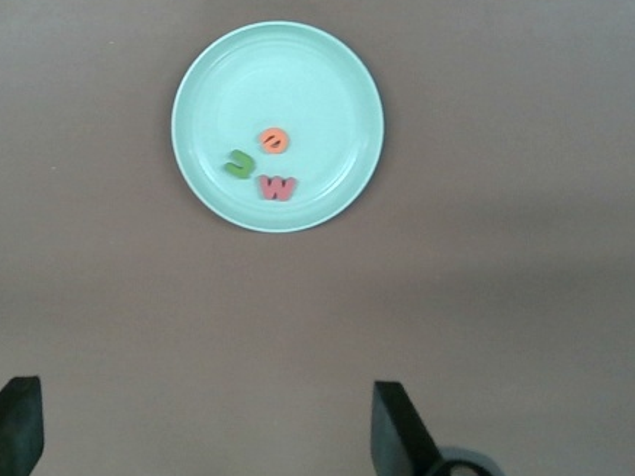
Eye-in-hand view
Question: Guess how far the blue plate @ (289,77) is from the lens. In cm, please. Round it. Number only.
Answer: 54

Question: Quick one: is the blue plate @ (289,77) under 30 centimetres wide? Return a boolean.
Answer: true

